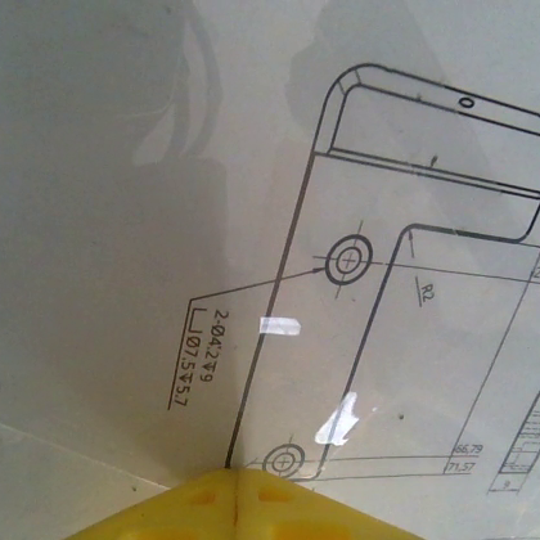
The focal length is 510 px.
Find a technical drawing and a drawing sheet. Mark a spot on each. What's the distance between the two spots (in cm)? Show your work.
Technical drawing: at (435, 241), depth ≈ 7.5 cm
Drawing sheet: at (143, 247), depth ≈ 6.4 cm
Offset in the image plane ≈ 4.2 cm
Depth offset = 7.5 - 6.4 = 1.1 cm
Straight-line distance = √(offset in the image plane² + depth offset²) = √(4.2² + 1.1²) = 4.3 cm
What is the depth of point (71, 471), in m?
0.077
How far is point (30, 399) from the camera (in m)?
0.069
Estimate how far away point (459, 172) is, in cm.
7.1
